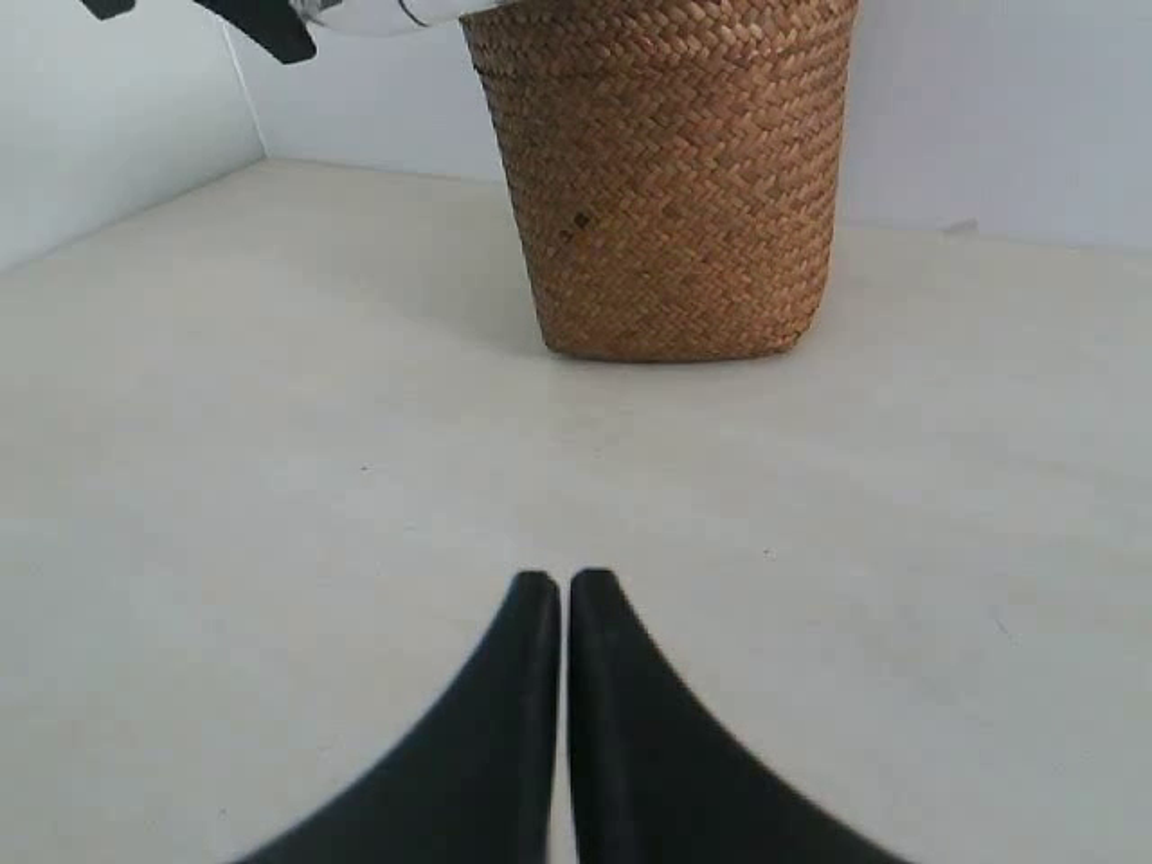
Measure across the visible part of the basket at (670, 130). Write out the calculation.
Physical size ≈ 19.3 cm
Opposite edges: (508, 180), (836, 180)
Apparent size = 836 - 508 = 328 px
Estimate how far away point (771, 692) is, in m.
0.34
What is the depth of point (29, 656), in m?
0.43
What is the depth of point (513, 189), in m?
0.54
